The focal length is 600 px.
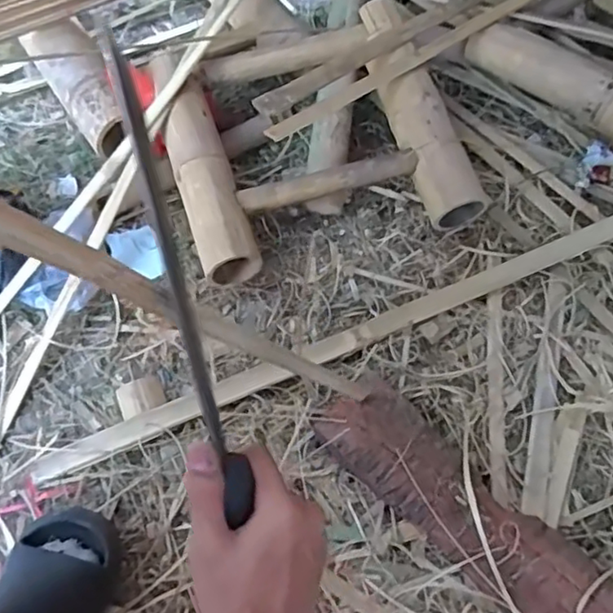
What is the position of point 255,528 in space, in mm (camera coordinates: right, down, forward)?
(-31, 134, 364)

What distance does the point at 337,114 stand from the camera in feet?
3.182

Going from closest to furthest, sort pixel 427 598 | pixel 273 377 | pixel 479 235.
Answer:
pixel 427 598, pixel 273 377, pixel 479 235

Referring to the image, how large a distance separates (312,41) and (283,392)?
0.559 metres

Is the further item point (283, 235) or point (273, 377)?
point (283, 235)

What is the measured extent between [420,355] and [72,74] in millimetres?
699

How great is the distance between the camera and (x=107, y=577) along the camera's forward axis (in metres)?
0.729

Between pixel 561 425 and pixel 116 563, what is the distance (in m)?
0.594

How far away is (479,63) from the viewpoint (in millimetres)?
1001

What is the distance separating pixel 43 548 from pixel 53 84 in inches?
27.76

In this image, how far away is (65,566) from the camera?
69.2 cm

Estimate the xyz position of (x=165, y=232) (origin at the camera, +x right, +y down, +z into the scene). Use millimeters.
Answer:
(-79, -42, 341)

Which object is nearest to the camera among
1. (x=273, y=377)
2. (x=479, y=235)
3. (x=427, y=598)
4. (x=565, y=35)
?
(x=427, y=598)

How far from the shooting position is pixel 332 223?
0.957 metres

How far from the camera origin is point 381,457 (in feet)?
2.477

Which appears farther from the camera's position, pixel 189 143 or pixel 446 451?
pixel 189 143

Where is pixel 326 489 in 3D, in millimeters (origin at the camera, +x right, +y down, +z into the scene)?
(26, 237, 783)

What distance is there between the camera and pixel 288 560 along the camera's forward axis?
36.4 centimetres

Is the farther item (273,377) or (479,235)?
(479,235)

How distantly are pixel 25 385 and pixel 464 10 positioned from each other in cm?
88.3

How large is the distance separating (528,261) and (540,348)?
132mm

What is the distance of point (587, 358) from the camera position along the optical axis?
85.2 cm

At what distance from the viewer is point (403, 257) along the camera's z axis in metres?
0.932
